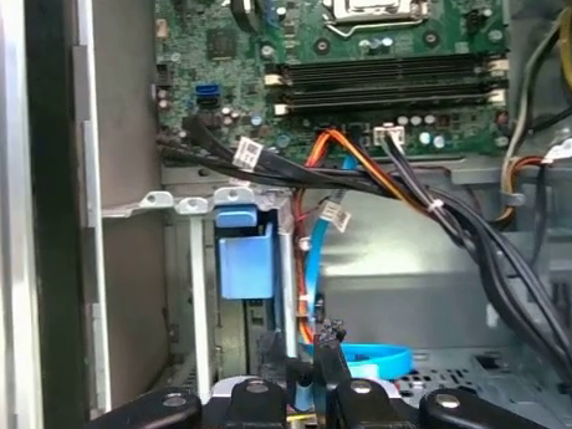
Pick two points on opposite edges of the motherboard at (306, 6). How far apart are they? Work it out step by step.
Actual size ≈ 24.3 cm
Edges: (156, 9), (501, 4)
Apparent size = sqrt((501 - 156)^2 + (9 - 4)^2) = 345 px
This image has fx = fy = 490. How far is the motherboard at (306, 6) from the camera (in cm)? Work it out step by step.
Distance = focal length * actual size / apparent size = 490 * 24.3 / 345 = 34.5 cm
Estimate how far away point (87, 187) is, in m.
0.205
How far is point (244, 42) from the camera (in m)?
0.352
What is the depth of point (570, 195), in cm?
25.8
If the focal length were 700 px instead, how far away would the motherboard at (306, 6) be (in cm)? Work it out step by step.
Distance = focal length * actual size / apparent size = 700 * 24.3 / 345 = 49.3 cm
